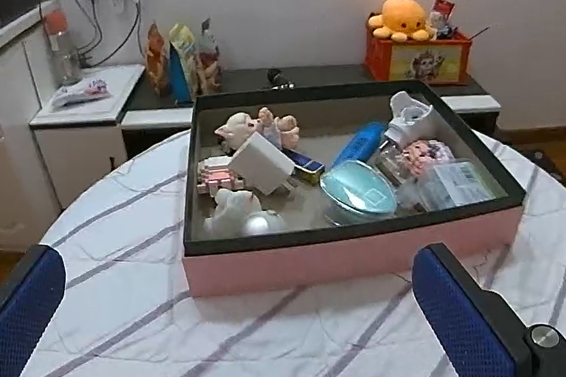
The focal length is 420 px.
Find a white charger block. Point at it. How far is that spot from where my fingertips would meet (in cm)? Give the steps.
Where the fingertips would meet: at (233, 235), depth ≈ 13.1 cm
White charger block: at (258, 161), depth ≈ 38.2 cm
Forward = object depth − fingertip depth = 38.2 − 13.1 = 25.1 cm
Right of the fingertips ≈ 2.1 cm
Down from the fingertips ≈ -0.3 cm
Total distance = √(forward² + right² + down²) = √(25.1² + 2.1² + (-0.3)²) = 25.2 cm
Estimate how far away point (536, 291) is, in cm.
25.6
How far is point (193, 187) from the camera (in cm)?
36.0
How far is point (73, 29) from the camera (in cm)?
143.0
